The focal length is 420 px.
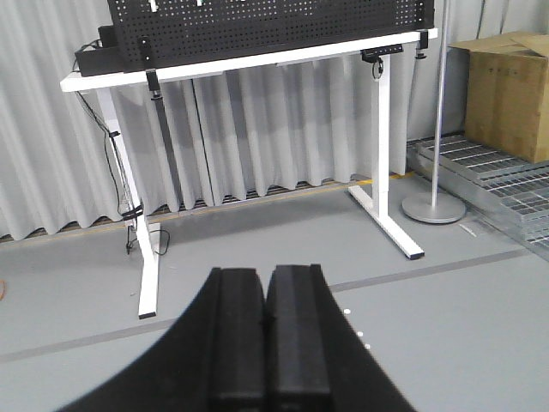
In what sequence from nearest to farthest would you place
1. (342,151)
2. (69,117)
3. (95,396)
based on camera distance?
(95,396) → (69,117) → (342,151)

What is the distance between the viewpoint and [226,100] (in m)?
2.00

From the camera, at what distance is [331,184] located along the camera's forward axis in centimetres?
231.0

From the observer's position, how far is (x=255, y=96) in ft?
6.69

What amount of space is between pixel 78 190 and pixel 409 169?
1763mm

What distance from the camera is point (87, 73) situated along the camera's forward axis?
4.125 ft

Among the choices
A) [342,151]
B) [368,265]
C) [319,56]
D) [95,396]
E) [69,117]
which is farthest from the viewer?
[342,151]

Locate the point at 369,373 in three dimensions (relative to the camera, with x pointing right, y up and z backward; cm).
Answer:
(2.0, -3.5, -8.1)

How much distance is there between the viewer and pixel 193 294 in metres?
1.61

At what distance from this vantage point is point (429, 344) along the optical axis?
1278 mm

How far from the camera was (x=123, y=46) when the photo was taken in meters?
1.23

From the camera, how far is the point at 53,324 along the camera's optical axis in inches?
60.33

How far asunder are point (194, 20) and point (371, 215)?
1.21 metres

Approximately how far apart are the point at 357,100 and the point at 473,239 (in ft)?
2.88

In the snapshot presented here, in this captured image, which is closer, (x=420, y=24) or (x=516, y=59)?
(x=420, y=24)

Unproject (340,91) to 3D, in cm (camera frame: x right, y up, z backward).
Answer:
(37.0, 48.0, -209.9)

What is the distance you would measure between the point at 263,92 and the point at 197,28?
2.806 ft

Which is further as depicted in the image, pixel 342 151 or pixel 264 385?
pixel 342 151

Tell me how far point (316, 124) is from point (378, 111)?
50.7 centimetres

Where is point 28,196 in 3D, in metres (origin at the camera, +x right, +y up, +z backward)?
(-1.147, -0.038, -2.065)

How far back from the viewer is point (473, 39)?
228.9 centimetres

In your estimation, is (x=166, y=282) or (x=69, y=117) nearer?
(x=166, y=282)

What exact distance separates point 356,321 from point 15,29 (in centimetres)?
178.2
